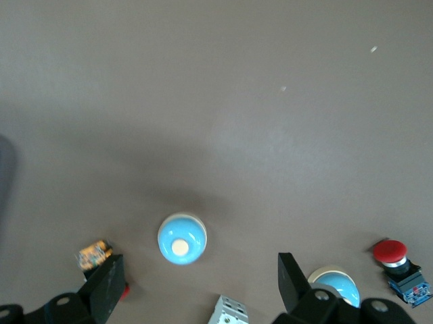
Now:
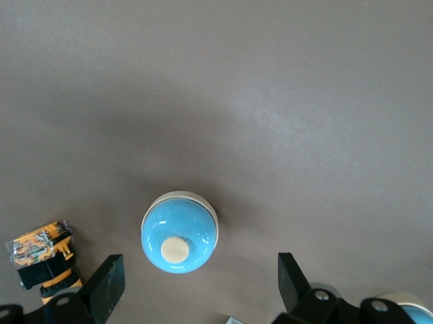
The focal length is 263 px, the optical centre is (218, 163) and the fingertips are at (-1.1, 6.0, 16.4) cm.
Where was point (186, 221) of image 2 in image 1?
[185, 230]
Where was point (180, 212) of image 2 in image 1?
[181, 225]
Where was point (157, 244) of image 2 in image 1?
[169, 245]
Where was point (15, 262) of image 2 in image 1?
[81, 267]
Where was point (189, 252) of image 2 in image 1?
[188, 248]
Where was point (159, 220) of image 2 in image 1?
[168, 231]
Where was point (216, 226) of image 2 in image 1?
[204, 231]
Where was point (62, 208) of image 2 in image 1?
[104, 231]
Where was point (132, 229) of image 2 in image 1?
[152, 240]
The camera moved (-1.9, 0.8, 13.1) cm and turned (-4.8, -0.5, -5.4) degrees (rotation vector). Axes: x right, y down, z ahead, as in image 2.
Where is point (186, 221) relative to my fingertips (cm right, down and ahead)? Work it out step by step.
In image 1: (185, 230)
Lens distortion: small, but there's too little parallax to triangulate reliably
Depth by eye ≈ 19.0 cm
Right of the camera = (x − centre x) × depth ÷ focal length = (186 − 218) × 19.0 ÷ 263 = -2.3 cm
Down from the camera = (y − centre y) × depth ÷ focal length = (221 − 163) × 19.0 ÷ 263 = 4.2 cm
From the fingertips = (right, down, depth) − fingertips = (-2.3, 4.2, 19.0) − (-1.1, 6.0, 16.4) = (-1.2, -1.8, 2.6) cm
Is that point where the fingertips would close? no
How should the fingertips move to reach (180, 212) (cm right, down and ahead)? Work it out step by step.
In image 1: (181, 225)
Lens distortion: small
With the camera's turn undone = (181, 225) rotated by (4.8, 0.5, 5.4) degrees = (179, 199)
Parallax in y = 199 − 212 = -13 px
Pixels from centre = 199 − 163 = 36 px
Depth = (focal length × move down − pixels from centre × move ahead) ÷ parallax = (263 × 0.8 − 36 × 13.1) ÷ (-13) = (210.4 − 471.6) ÷ (-13) = -261.2 ÷ (-13) = 20.1 cm
Right of the camera = (x − centre x) × depth ÷ focal length = (180 − 218) × 20.1 ÷ 263 = -2.9 cm
Down from the camera = (y − centre y) × depth ÷ focal length = (212 − 163) × 20.1 ÷ 263 = 3.7 cm
From the fingertips = (right, down, depth) − fingertips = (-2.9, 3.7, 20.1) − (-1.1, 6.0, 16.4) = (-1.8, -2.3, 3.7) cm
Is that point where the fingertips would close? no
